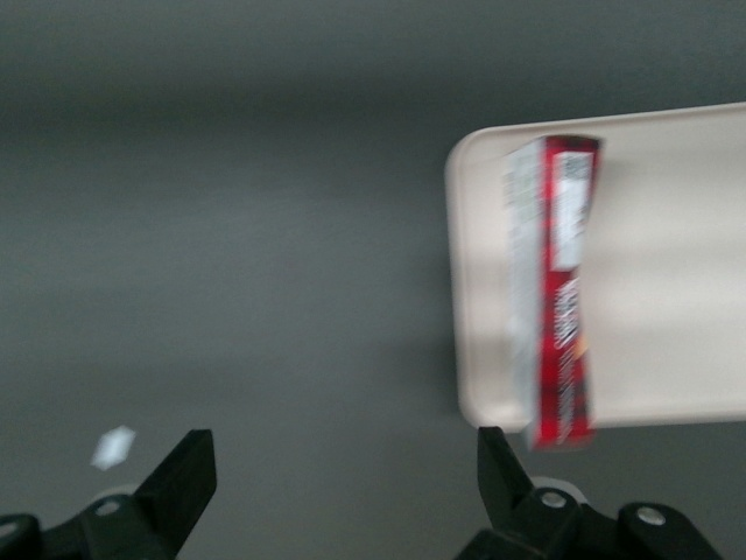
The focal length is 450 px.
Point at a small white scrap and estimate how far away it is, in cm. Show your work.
Location: (114, 443)
Edges: (100, 442), (128, 454)
Size in the image = sqrt((128 - 100)^2 + (454 - 442)^2) = 30 px
Real size ≈ 3.1 cm
Distance = focal length * real size / size in the image = 450 * 3.1 / 30 = 46.5 cm
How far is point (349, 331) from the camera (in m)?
0.415
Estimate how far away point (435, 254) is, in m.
0.398
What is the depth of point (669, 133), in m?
0.365
